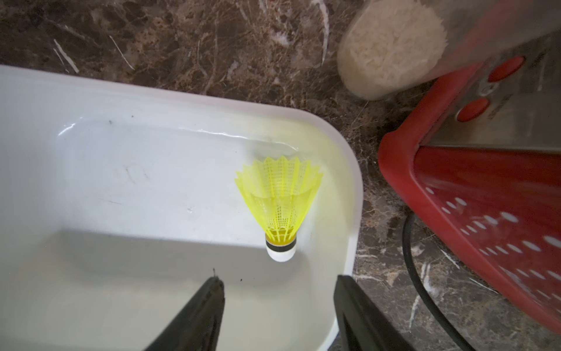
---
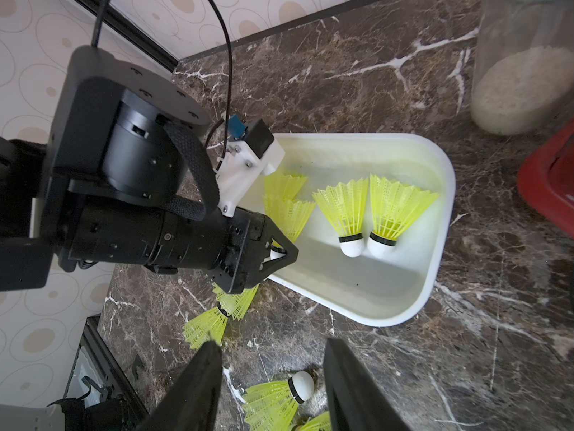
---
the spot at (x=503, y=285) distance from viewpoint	22.1cm
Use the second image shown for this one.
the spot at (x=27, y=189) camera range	12.8cm
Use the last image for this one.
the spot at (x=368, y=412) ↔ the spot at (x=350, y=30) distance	42.9cm
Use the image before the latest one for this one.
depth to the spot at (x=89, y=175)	16.4cm
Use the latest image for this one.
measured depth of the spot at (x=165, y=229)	17.3cm
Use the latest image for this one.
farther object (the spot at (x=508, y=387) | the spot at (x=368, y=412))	the spot at (x=508, y=387)
